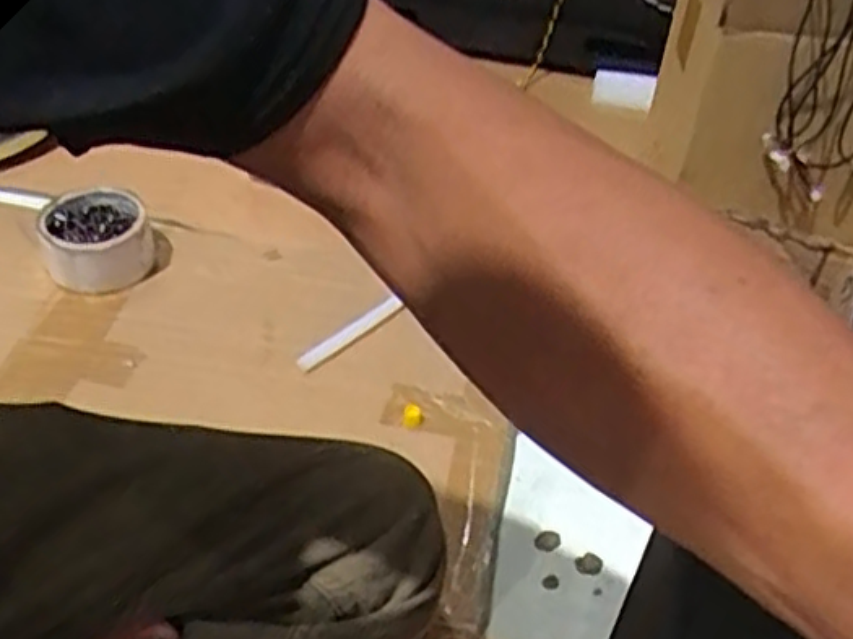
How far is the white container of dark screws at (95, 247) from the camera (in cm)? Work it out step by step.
Edge pixels: (38, 239), (155, 239)
Physical size ≈ 10.1 cm
Size in the image = 155 - 38 = 117 px
Focal length ≈ 930 px
Depth = focal length · physical size / size in the image = 930 · 10.1 / 117 = 80.3 cm
